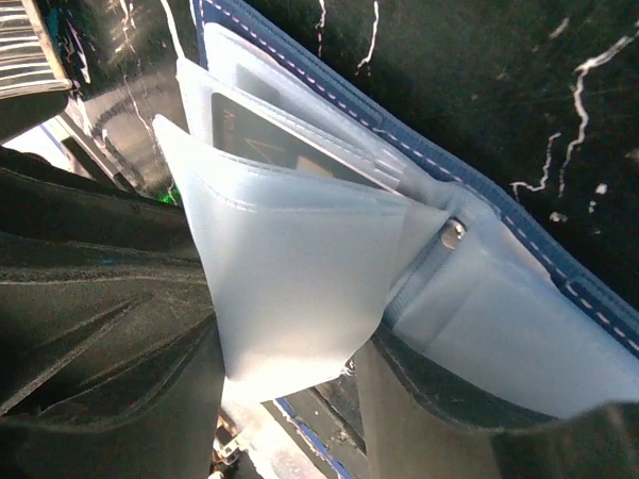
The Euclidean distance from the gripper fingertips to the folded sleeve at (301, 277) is 2 in.
